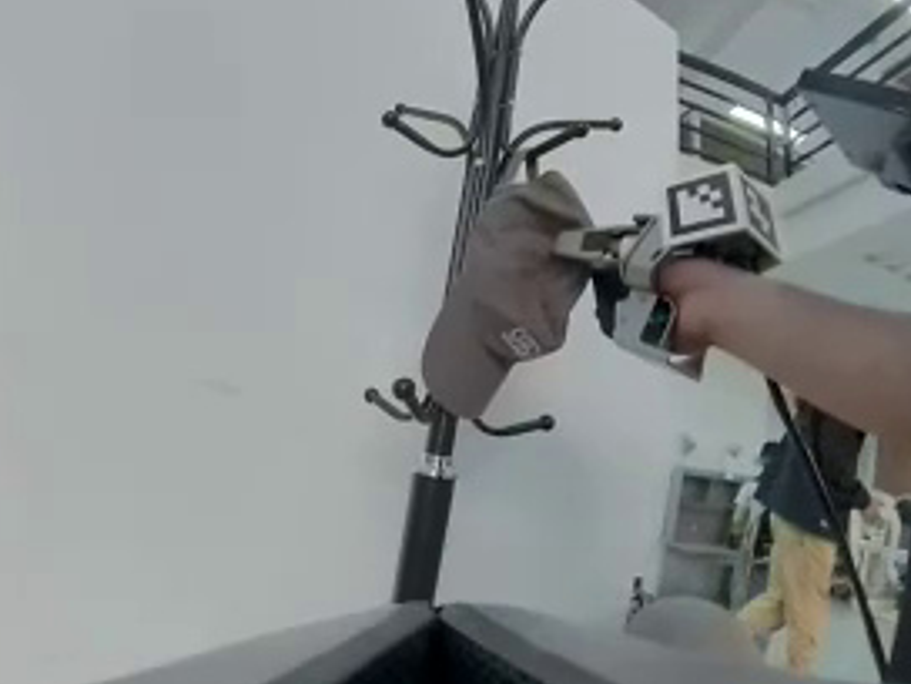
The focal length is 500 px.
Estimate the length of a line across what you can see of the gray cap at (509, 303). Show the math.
Real size ~ 28.4 cm
Endpoints: (462, 418), (562, 176)
Size in the image = sqrt((562 - 462)**2 + (418 - 176)**2) = 262 px
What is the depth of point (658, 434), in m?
0.86
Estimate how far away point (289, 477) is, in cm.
80.2
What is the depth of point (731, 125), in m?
3.04
